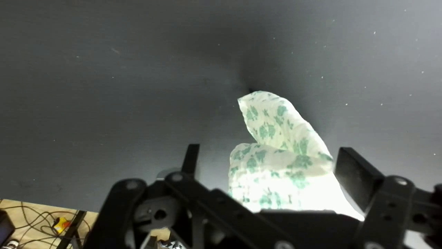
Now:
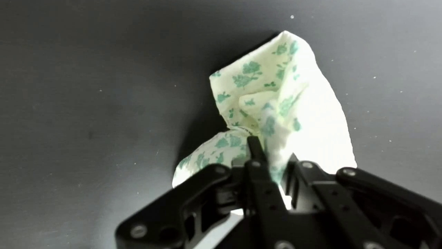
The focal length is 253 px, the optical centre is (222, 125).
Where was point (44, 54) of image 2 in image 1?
[182, 15]
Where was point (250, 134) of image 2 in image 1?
moved
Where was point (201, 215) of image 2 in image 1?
on the gripper
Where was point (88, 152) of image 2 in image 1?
[199, 94]
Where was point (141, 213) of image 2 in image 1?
on the gripper
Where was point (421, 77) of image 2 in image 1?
out of view
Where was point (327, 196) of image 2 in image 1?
on the gripper
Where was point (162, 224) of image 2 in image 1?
on the gripper
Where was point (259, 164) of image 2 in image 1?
on the gripper
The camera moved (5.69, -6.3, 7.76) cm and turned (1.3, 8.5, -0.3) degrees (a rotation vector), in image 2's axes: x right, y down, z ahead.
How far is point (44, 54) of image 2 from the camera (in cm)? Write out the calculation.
Match in image 1: (182, 15)
Lens distortion: small
Corrected for the turn = (182, 15) rotated by (-1.3, -8.5, 0.3) degrees = (143, 18)
Parallax in x = 143 - 44 = 99 px
Pixels from centre = 143 - 222 = -79 px
Depth = (focal length × move right - pixels from centre × move ahead) / parallax = (253 × 5.69 - (-79) × 7.76) / 99 = (1439.57 - (-613.04)) / 99 = 2052.61 / 99 = 20.7 cm
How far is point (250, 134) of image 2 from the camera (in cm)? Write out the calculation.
Match in image 1: it moved, so can't triangulate
Depth by eye ≈ 19.8 cm
